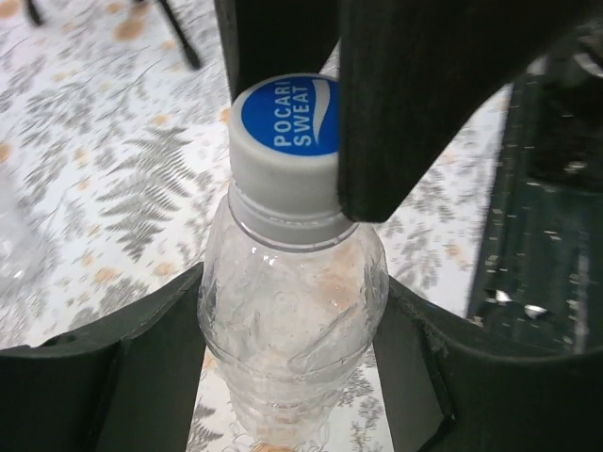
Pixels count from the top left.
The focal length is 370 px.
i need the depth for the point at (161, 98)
~43.0cm

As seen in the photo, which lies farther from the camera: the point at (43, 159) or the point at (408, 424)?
the point at (43, 159)

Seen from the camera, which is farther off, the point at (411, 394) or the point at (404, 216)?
the point at (404, 216)

